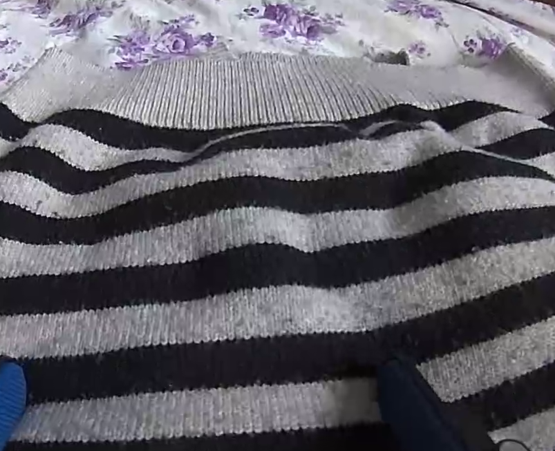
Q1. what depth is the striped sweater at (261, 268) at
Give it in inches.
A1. 4.8

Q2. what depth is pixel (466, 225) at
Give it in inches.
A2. 5.2

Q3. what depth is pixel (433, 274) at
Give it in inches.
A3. 4.9

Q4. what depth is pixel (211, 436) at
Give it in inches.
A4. 3.5

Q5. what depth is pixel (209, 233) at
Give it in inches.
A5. 5.1

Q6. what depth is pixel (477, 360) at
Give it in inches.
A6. 4.2

